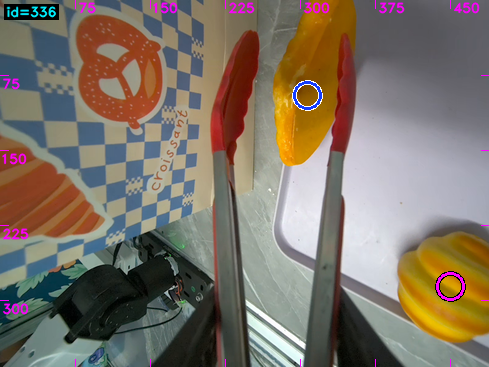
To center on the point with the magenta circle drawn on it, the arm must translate right.
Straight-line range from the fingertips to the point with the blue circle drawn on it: 13.4 centimeters.
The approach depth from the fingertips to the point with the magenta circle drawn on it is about 4.1 centimeters.
